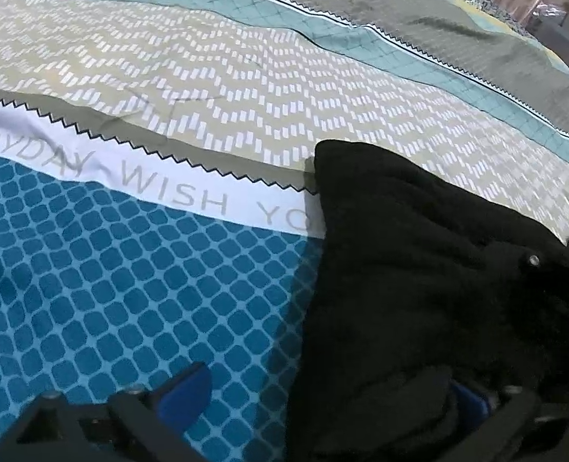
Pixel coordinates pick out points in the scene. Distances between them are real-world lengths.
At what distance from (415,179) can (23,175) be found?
23.8 centimetres

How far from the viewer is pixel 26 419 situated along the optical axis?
2.91 inches

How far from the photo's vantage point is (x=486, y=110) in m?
0.519

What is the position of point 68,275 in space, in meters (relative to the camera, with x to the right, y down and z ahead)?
(-0.099, 0.017, 0.153)

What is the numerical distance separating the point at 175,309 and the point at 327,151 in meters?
0.151

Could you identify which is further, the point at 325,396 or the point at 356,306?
the point at 356,306

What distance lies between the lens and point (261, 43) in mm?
390

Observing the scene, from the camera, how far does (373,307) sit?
0.150m

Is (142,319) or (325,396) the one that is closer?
(325,396)

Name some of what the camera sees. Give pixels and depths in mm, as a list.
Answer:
- black pants (416, 286): 158 mm
- bedspread (159, 80): 273 mm

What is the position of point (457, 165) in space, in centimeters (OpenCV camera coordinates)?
(17.0, -6.9, 35.1)

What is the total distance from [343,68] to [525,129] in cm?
35.0

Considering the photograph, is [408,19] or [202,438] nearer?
[202,438]

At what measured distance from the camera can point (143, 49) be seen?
0.303 metres

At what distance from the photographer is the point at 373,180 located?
0.727ft

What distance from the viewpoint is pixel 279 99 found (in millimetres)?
318

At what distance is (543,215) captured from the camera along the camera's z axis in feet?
1.154

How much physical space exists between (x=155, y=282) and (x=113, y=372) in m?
0.048
